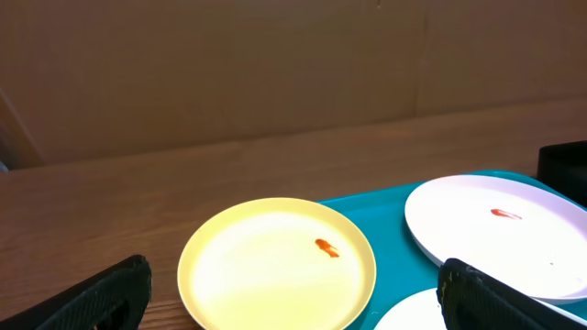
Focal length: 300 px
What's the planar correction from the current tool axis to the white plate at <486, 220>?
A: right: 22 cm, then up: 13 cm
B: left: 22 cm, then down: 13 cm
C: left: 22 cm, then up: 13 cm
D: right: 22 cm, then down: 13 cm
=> D: right: 22 cm, then down: 13 cm
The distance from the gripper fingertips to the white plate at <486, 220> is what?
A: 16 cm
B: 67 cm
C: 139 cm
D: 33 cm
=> D: 33 cm
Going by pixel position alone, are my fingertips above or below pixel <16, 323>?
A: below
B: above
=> B: above
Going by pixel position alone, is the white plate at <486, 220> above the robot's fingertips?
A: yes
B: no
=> A: yes
